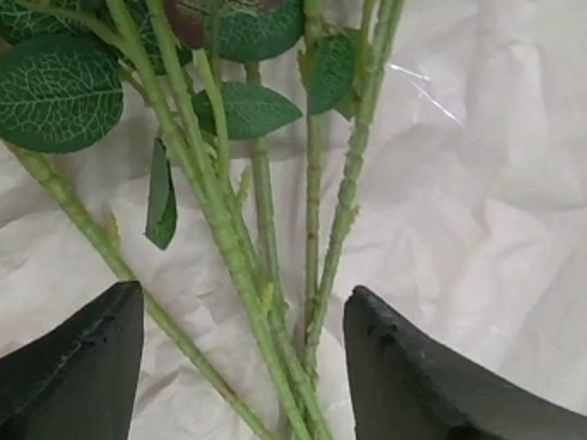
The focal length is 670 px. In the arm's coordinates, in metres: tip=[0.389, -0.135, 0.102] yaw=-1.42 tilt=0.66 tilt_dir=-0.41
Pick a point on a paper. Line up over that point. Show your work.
Paper: at (579, 182)
Where the gripper would land: (168, 220)
Error right in the image ≈ 0.198 m
Error up in the image ≈ -0.014 m (measured parallel to the ground, though from here the point appears above the landing spot)
Image right, in the arm's axes = (cos(yaw), sin(yaw)) = (cos(-1.42), sin(-1.42)) = (0.150, -0.989)
Image up, in the arm's axes = (-sin(yaw), cos(yaw)) = (0.989, 0.150)
Move = error right × image right + error up × image up = 0.198 × (0.150, -0.989) + (-0.014) × (0.989, 0.150) = (0.016, -0.198) m
Goal = tip + move = (0.389, -0.135) + (0.016, -0.198) = (0.405, -0.333) m
Length of the move = √(0.016² + (-0.198)²) = 0.199 m
Lined up to begin with (within 0.02 m)? 0.199 ≥ 0.02, so no
